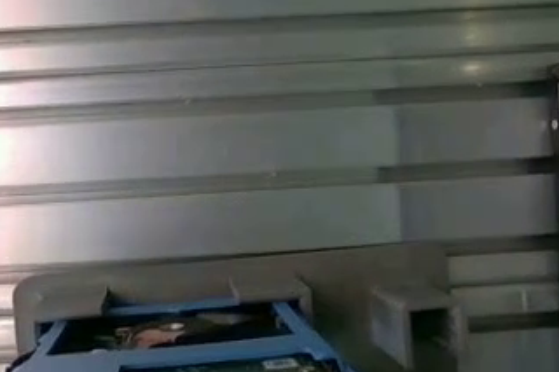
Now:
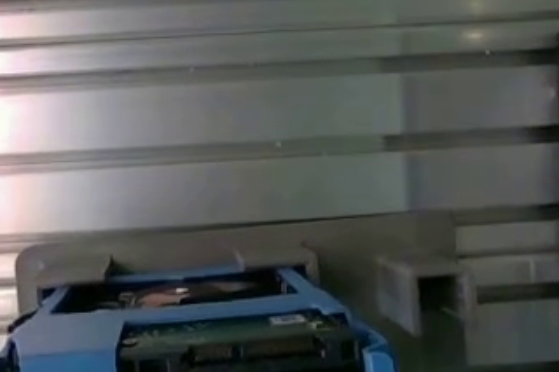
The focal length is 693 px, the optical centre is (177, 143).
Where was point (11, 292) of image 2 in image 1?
[9, 323]
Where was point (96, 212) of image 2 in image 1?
[94, 243]
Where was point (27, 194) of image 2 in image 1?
[25, 225]
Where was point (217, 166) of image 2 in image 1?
[213, 198]
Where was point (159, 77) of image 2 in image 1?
[156, 110]
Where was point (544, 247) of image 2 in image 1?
[535, 277]
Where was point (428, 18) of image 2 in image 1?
[421, 51]
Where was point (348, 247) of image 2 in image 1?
[342, 277]
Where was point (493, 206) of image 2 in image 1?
[485, 237]
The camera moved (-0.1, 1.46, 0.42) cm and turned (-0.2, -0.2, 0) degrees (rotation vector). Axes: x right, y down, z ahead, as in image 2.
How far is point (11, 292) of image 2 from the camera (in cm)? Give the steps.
Same point in image 1: (9, 323)
Lens distortion: small
Without the rotation = (9, 323) rotated by (0.2, 0.2, 0) degrees = (12, 320)
Disparity in y = 320 - 292 = 28 px
Pixels from centre = 320 - 143 = 177 px
Depth = (focal length · move down - pixels from centre · move ahead) / disparity = (693 · 1.46 - 177 · 0.42) / 28 = (1011.78 - 74.34) / 28 = 937.44 / 28 = 33.5 cm
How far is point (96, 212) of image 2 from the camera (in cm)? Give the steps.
Same point in image 1: (94, 243)
Lens distortion: small
Without the rotation = (94, 243) rotated by (0.2, 0.2, 0) degrees = (96, 240)
Disparity in y = 240 - 212 = 28 px
Pixels from centre = 240 - 143 = 97 px
Depth = (focal length · move down - pixels from centre · move ahead) / disparity = (693 · 1.46 - 97 · 0.42) / 28 = (1011.78 - 40.74) / 28 = 971.04 / 28 = 34.7 cm
